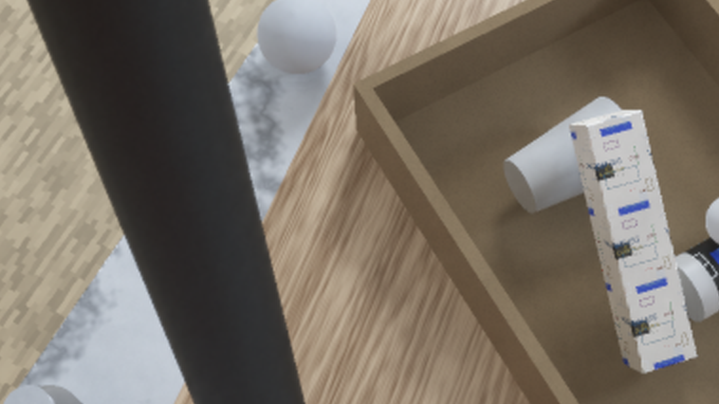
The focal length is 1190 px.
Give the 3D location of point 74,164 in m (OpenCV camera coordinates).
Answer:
(-0.413, -0.056, 1.752)

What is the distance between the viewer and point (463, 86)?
1.003m

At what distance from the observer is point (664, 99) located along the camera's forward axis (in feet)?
3.265

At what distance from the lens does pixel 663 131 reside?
982 millimetres

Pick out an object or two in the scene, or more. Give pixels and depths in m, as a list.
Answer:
- ball (296,35): 0.964 m
- box (632,239): 0.850 m

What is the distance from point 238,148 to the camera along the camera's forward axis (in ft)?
1.292

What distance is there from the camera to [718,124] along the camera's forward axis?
3.227 feet

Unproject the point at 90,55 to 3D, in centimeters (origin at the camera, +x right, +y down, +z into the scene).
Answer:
(-7.3, -4.0, 32.5)

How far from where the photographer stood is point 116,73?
1.085 feet

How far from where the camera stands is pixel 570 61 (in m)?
1.014

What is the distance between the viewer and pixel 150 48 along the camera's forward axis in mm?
326
